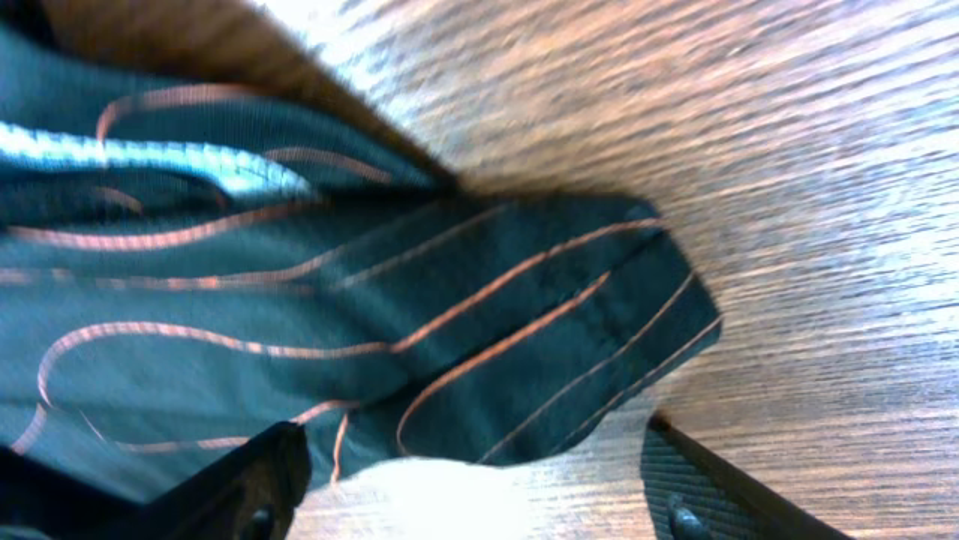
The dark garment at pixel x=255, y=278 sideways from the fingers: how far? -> 3.9 centimeters to the left.
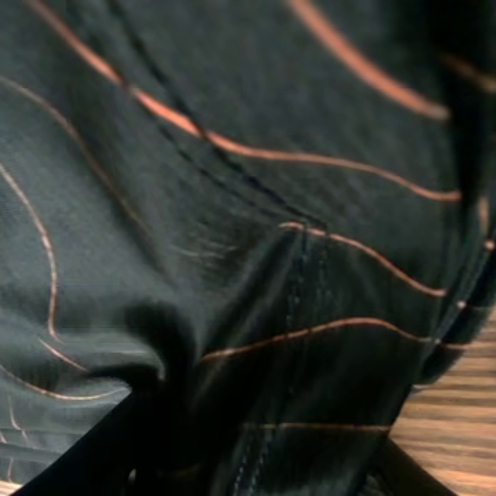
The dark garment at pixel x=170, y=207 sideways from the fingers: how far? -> 1.1 centimeters to the left.
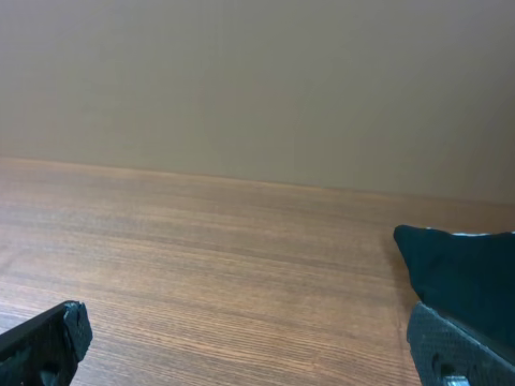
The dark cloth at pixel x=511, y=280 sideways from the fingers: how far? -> 28.6 centimeters to the right.
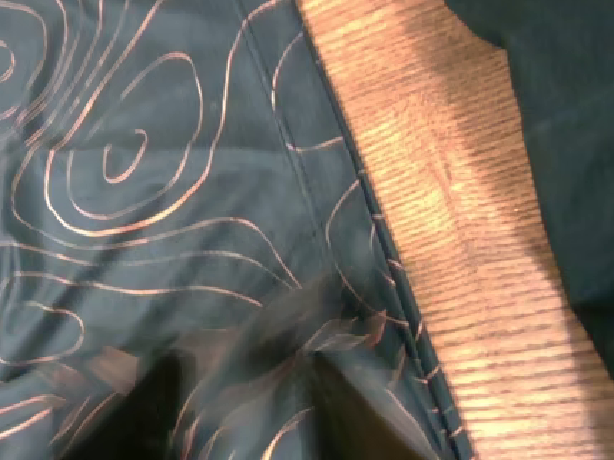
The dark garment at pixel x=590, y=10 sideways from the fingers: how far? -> 8.5 centimeters to the right.
